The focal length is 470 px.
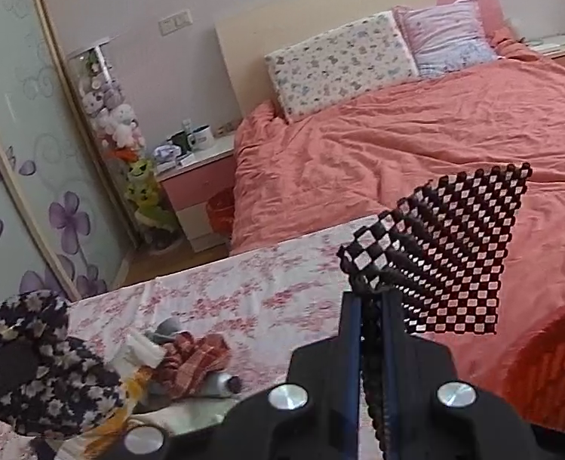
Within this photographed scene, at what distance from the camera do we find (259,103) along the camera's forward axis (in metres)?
2.299

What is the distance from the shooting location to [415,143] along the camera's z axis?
1.450 m

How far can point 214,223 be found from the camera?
6.938 ft

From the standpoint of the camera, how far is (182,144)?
2.341 m

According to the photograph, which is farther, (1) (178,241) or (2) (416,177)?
(1) (178,241)

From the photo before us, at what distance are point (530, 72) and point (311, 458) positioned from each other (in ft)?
6.727

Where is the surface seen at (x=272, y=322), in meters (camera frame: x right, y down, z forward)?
(-0.012, 0.099, 0.494)

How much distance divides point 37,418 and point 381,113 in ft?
5.959

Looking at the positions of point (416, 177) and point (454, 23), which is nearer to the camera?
point (416, 177)

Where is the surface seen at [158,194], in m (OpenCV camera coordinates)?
(-0.671, -0.179, 2.426)

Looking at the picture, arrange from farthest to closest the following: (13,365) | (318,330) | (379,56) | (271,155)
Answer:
(379,56) > (271,155) > (318,330) > (13,365)

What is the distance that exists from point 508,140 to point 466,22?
3.734 feet

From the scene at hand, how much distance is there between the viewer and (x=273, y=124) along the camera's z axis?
204.7 centimetres

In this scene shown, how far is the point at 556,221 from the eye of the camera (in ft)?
2.789

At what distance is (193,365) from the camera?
40.5cm

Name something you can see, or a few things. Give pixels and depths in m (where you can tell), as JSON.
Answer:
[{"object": "cloth", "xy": [50, 382], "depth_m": 0.193}, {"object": "salmon cover", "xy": [526, 155]}, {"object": "black mesh mat", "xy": [450, 246]}]

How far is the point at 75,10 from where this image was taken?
2.157 m

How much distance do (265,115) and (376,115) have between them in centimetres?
55.6
